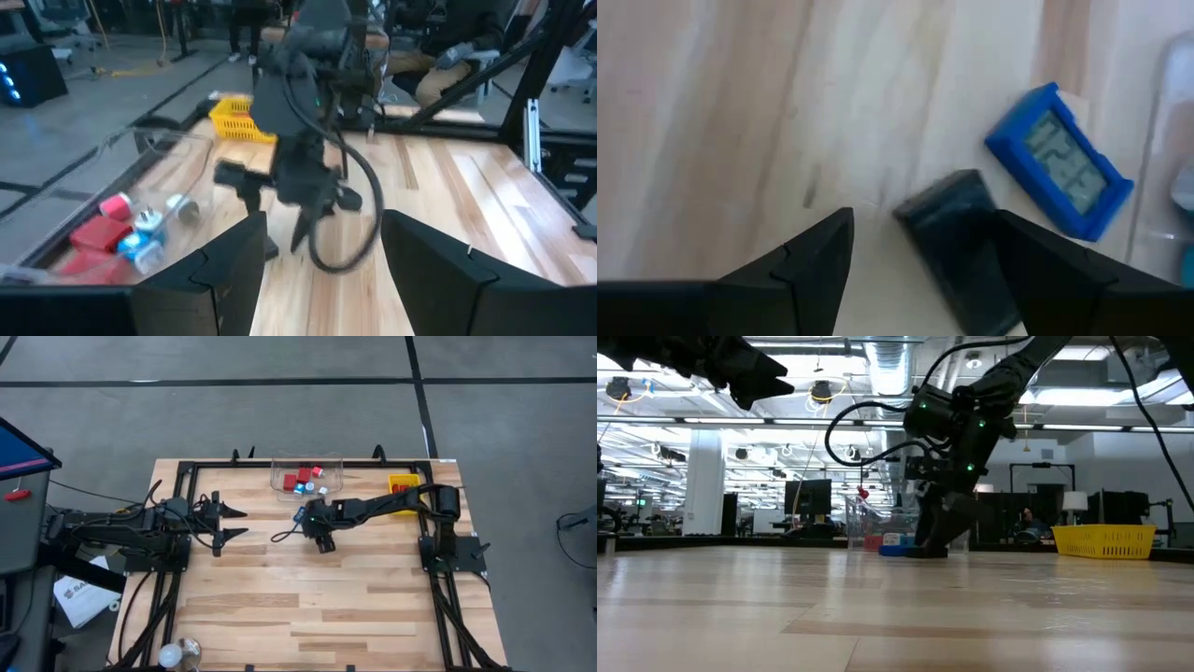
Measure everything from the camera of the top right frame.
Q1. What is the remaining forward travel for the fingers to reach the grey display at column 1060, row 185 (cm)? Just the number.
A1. 2.2

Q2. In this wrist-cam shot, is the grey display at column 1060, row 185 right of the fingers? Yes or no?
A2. yes

